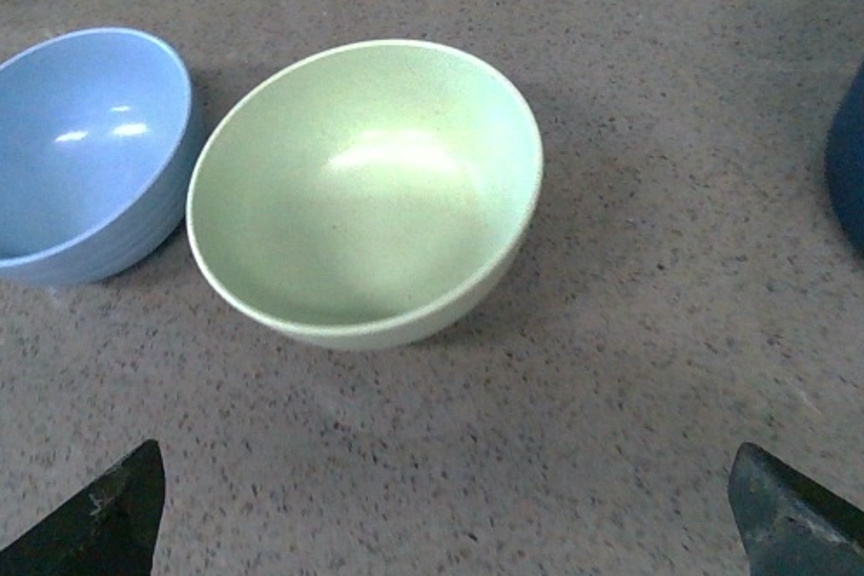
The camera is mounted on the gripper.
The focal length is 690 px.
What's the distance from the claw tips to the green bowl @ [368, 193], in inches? 8.5 inches
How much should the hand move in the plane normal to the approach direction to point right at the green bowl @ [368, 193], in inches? 0.5 inches left, then 1.6 inches down
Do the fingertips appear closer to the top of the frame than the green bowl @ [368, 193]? no
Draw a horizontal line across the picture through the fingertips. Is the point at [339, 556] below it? yes
